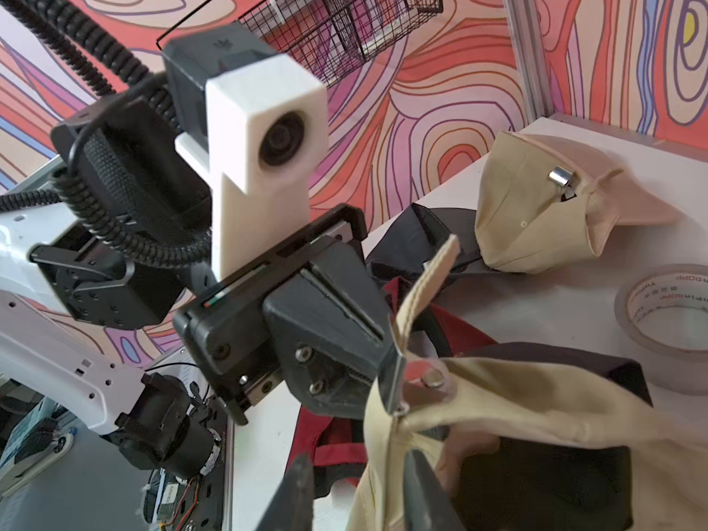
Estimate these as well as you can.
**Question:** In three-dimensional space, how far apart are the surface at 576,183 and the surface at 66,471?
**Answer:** 93.2 cm

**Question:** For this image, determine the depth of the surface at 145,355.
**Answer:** 78.3 cm

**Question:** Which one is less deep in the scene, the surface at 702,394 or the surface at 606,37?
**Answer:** the surface at 702,394

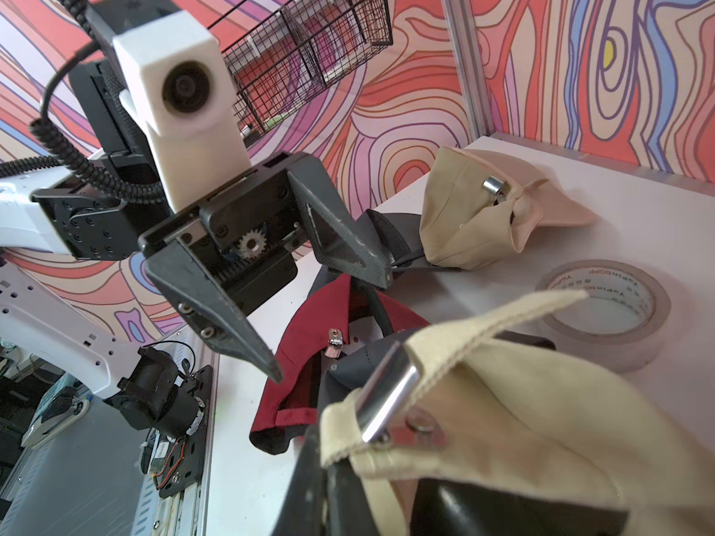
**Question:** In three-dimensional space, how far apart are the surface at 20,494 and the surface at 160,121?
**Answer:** 89.3 cm

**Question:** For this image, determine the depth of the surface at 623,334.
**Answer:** 29.7 cm

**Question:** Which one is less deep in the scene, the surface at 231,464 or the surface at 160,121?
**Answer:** the surface at 160,121

